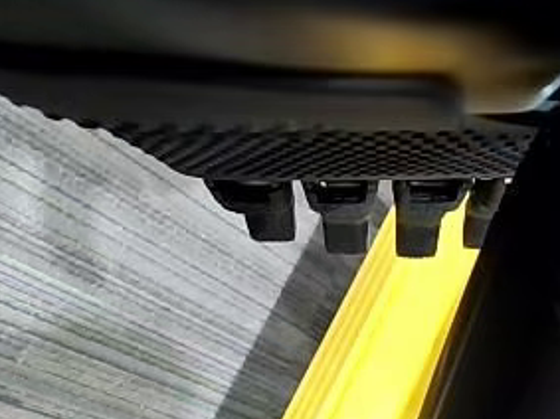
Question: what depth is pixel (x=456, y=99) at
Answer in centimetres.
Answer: I'd estimate 5.7 cm.

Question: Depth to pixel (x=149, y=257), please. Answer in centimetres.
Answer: The depth is 64.2 cm.

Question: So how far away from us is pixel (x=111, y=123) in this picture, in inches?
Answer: 2.8 in, roughly.

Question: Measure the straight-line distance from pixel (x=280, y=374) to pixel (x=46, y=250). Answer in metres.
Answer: 0.298 m or so.

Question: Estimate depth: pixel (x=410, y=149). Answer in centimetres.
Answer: The camera is 8.4 cm from pixel (x=410, y=149).

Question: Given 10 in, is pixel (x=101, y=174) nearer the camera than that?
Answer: nope

